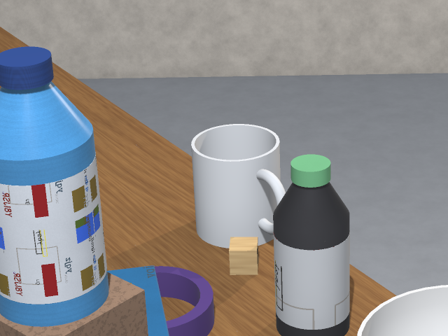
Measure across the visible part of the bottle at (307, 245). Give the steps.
Actual span: about 5.8 cm
Edge pixels: (274, 245), (349, 245)
Span in pixels = 349 - 274 = 75 px
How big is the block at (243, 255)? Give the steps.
Actual span: about 3.2 cm
Edge pixels: (243, 237), (243, 274)
Span in pixels = 274 - 237 = 37 px
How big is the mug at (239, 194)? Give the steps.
Actual span: about 10.9 cm
Edge pixels: (235, 123), (242, 237)
Span in pixels = sqrt((242 - 235)^2 + (237 - 123)^2) = 114 px
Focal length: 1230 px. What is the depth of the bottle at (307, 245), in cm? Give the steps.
Depth = focal length * actual span / span in pixels = 1230 * 5.8 / 75 = 95.1 cm
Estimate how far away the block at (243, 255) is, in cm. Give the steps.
Depth = focal length * actual span / span in pixels = 1230 * 3.2 / 37 = 106.4 cm
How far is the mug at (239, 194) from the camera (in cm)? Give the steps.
Depth = focal length * actual span / span in pixels = 1230 * 10.9 / 114 = 117.6 cm
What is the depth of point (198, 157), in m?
1.085
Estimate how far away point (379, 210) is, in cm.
312.5
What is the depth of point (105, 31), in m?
3.935
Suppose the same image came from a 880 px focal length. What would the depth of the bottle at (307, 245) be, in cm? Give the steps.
Depth = focal length * actual span / span in pixels = 880 * 5.8 / 75 = 68.1 cm
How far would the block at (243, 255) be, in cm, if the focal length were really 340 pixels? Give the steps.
Depth = focal length * actual span / span in pixels = 340 * 3.2 / 37 = 29.4 cm
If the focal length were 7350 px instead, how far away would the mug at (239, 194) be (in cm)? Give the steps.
Depth = focal length * actual span / span in pixels = 7350 * 10.9 / 114 = 702.8 cm
